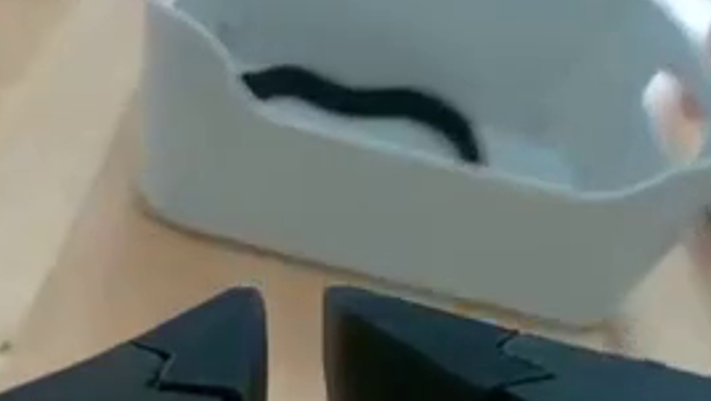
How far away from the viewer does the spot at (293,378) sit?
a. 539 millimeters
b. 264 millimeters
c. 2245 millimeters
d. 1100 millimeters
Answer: b
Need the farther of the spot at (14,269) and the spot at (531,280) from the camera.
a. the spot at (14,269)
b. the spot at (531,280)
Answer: b
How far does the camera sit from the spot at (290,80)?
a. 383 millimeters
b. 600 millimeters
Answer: a
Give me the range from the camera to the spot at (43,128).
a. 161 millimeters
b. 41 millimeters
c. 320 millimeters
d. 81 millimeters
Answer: c
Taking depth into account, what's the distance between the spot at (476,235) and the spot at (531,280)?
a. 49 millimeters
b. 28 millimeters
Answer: b
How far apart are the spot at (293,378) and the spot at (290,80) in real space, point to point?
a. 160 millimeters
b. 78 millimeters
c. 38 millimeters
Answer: a
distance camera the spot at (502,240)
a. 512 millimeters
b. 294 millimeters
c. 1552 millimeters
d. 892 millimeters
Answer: b
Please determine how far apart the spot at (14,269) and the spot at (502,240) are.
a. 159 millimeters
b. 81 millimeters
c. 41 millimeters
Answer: a
